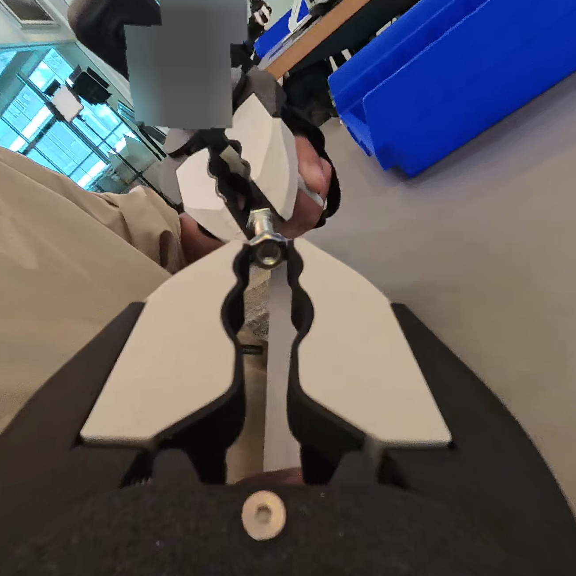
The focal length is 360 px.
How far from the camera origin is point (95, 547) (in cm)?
4.6

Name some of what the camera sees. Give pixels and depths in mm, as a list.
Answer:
- nut (267, 253): 134 mm

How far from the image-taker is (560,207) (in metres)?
0.237

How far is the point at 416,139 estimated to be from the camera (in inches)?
13.45

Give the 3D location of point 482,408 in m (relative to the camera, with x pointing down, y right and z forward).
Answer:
(0.023, 0.037, 0.072)

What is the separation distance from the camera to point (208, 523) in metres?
0.049

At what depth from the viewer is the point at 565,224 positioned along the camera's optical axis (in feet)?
0.746

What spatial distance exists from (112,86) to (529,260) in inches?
202.07

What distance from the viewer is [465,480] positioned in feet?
0.199

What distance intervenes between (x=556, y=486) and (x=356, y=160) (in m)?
0.484

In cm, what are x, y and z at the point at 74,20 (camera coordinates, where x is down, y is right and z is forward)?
(-14.1, -11.3, 17.2)

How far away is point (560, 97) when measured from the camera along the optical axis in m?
0.312

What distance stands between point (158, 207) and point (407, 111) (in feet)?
0.957

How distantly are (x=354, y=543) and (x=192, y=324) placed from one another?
55 mm

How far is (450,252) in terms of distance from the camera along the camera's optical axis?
0.888ft
